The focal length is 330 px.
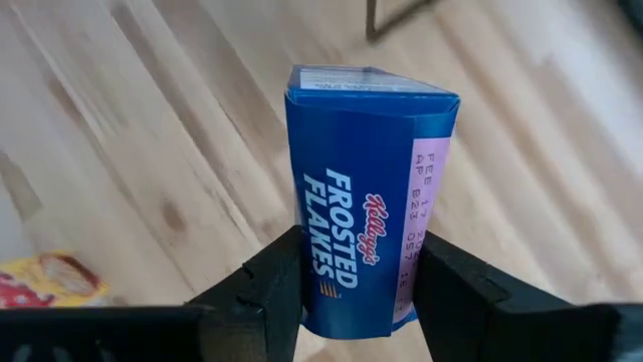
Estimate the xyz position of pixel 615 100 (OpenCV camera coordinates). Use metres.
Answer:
(0.274, -0.078, 0.309)

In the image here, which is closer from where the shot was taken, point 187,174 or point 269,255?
point 269,255

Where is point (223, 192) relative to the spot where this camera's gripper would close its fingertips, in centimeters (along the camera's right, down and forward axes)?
(-12.1, -0.7, 23.2)

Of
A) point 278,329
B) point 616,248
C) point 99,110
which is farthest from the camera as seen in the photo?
point 99,110

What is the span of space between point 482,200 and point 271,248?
289 mm

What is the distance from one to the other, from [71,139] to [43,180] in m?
0.057

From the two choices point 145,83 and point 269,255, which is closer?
point 269,255

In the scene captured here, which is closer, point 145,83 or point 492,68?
point 492,68

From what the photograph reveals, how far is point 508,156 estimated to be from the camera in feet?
1.044

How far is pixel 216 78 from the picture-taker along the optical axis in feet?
1.104

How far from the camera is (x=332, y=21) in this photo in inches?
12.80

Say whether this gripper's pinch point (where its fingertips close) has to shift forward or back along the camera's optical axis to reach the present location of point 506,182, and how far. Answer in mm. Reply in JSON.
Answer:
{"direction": "forward", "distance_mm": 210}

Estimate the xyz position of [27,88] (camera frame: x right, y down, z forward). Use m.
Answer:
(-0.328, -0.101, 0.352)

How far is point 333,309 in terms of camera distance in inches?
3.50

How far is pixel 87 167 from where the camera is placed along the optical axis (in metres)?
0.351

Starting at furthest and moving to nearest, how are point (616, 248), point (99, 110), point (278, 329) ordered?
point (99, 110)
point (616, 248)
point (278, 329)

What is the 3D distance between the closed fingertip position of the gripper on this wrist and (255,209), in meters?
0.246

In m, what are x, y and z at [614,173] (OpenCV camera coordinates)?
(0.275, -0.008, 0.312)

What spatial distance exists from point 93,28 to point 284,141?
0.239 m

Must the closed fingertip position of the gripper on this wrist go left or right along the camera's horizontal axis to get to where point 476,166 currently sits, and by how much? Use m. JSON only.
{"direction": "right", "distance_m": 0.135}

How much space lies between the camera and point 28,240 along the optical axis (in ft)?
1.181

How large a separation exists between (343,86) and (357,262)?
4.4 cm

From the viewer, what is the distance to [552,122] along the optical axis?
314 mm

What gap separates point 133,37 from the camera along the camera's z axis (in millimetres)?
341

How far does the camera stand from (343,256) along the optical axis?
0.083 meters

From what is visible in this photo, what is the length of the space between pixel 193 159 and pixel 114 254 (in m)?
0.139

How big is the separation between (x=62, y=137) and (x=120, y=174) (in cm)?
7.7
